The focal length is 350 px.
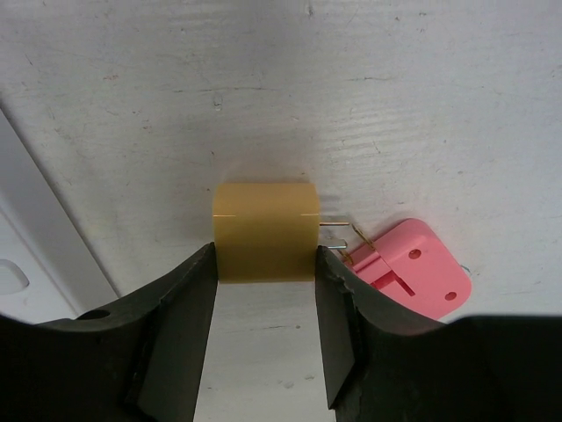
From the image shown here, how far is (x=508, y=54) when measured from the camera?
0.433ft

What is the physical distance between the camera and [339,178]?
155 mm

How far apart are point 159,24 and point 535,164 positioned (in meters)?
0.170

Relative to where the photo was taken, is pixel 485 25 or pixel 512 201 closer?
pixel 485 25

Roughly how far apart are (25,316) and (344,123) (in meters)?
0.160

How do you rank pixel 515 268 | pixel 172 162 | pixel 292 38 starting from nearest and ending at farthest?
pixel 292 38 → pixel 172 162 → pixel 515 268

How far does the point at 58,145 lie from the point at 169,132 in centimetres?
4.7

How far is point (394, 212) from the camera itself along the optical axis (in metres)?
0.165

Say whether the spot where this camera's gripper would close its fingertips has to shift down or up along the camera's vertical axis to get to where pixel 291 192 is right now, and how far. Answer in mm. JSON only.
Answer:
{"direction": "up", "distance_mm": 26}

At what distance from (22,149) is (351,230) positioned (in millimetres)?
146

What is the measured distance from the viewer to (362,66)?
0.433 ft

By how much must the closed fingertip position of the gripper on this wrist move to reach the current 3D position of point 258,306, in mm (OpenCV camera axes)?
(-6, 33, 42)

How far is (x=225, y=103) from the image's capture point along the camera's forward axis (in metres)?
0.136

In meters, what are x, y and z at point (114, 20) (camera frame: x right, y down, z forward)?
(-0.059, -0.069, 0.121)

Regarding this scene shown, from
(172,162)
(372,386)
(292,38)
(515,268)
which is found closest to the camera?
(372,386)

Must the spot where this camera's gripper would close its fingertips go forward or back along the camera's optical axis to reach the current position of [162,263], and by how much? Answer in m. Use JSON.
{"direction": "forward", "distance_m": 0.024}

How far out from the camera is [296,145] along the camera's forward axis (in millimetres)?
146

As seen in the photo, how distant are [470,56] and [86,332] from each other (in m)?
0.153

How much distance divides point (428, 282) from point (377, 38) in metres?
0.113

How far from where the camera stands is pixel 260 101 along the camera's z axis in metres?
0.137

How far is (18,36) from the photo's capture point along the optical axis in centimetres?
12.2

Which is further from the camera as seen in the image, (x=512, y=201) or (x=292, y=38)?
(x=512, y=201)

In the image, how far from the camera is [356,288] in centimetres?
9.7

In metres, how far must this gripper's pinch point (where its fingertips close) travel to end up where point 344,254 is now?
0.045

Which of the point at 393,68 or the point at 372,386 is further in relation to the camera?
the point at 393,68

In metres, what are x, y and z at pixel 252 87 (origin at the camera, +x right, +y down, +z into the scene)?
(-0.011, -0.050, 0.134)

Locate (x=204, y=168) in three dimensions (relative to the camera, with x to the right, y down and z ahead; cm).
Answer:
(-3.4, -2.1, 15.0)
